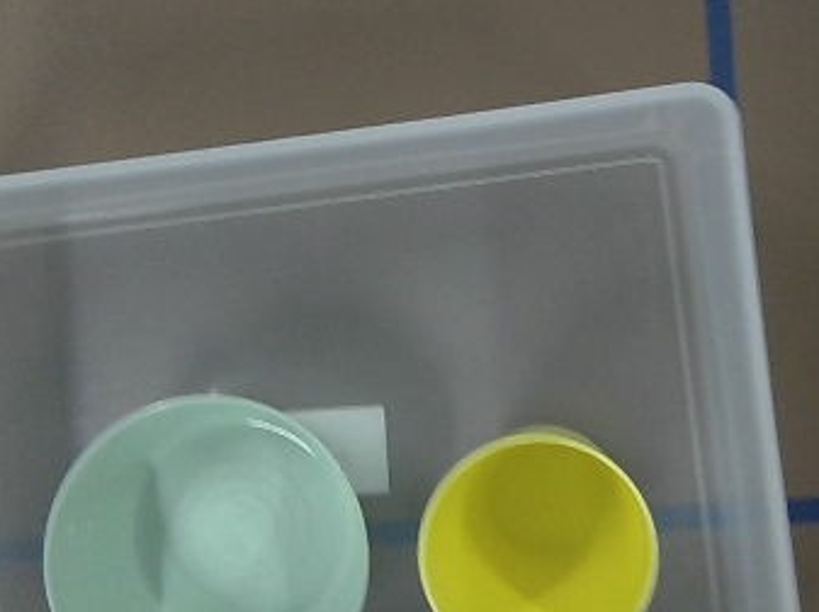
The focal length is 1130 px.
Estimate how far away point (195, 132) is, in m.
0.470
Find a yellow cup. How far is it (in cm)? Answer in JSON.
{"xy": [535, 525], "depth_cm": 44.6}
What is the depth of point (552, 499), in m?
0.446
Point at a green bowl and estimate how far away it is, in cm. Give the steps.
Pixel: (207, 530)
Edge pixels: (44, 561), (365, 561)
Size in pixels = 365 − 44 = 321 px
Actual size ≈ 11.6 cm
Distance from the camera = focal length × actual size / size in pixels = 1130 × 11.6 / 321 = 40.8 cm
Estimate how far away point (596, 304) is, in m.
0.452
